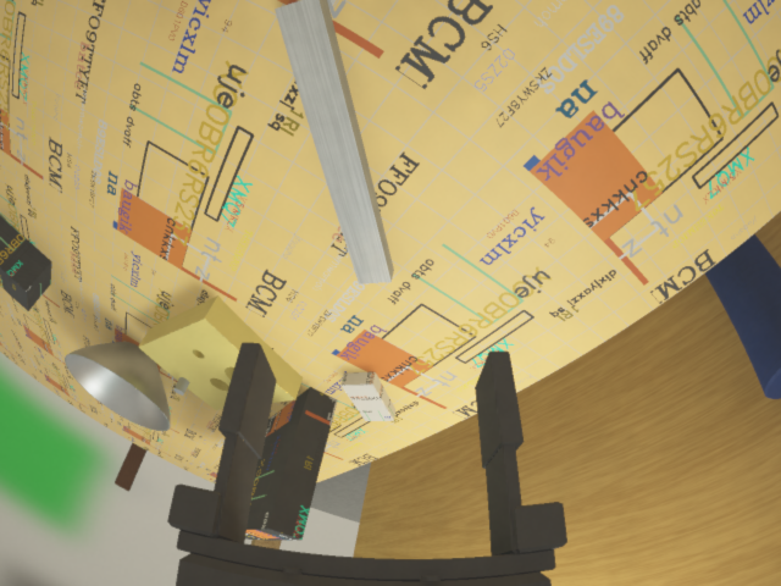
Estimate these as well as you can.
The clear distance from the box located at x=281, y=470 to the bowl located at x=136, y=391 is 10 centimeters.
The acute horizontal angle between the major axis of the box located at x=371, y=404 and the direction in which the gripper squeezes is 73 deg.
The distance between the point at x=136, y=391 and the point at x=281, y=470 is 25 centimeters.
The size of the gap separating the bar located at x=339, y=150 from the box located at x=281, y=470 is 16 centimeters.
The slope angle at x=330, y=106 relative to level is 0 deg.
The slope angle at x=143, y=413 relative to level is 56 deg.
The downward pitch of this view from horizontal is 46 deg.
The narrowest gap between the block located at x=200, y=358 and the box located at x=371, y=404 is 4 centimeters.
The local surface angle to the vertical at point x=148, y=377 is 38 deg.
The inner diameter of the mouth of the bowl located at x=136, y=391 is 14 centimeters.
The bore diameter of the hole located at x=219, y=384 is 2 centimeters.
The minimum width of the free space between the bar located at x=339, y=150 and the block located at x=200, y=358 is 12 centimeters.
